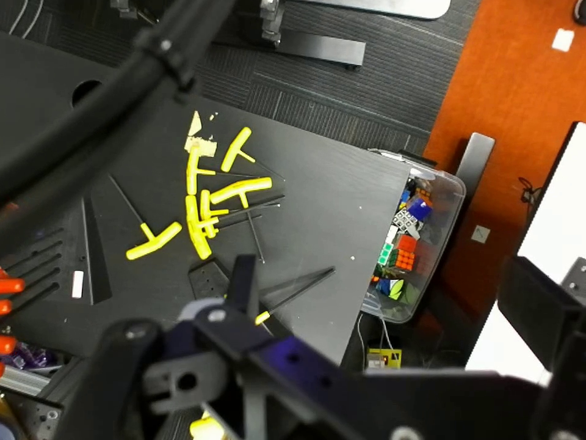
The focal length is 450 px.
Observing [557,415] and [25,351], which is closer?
[557,415]

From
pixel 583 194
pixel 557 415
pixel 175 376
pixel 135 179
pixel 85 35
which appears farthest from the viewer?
pixel 85 35

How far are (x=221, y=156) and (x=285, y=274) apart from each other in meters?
0.229

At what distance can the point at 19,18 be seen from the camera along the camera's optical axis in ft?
4.902

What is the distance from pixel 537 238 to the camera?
2.918 ft

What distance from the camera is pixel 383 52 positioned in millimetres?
1524

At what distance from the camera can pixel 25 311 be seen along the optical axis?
2.594 feet

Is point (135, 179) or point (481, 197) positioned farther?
point (481, 197)

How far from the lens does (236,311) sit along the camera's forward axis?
11.8cm

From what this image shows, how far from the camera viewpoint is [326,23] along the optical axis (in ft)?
4.914

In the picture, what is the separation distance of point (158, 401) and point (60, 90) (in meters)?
0.745

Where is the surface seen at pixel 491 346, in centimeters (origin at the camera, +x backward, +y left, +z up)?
(-93.2, -41.3, -26.2)

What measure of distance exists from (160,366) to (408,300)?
60.94 inches

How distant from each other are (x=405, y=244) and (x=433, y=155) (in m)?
0.335

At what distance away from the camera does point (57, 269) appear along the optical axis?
73.4 cm

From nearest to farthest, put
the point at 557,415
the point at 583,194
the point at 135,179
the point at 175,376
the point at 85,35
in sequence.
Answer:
the point at 557,415 → the point at 175,376 → the point at 135,179 → the point at 583,194 → the point at 85,35

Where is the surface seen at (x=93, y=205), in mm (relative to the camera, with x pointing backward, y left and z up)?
(-755, 336, 24)

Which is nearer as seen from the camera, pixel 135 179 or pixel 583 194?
pixel 135 179

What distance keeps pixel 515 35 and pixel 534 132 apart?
1.093 ft

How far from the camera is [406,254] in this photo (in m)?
1.583

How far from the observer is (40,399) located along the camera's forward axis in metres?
0.711

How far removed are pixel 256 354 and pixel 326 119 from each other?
1533mm

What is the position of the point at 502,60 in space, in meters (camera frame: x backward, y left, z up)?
(-1.526, -0.710, 0.541)
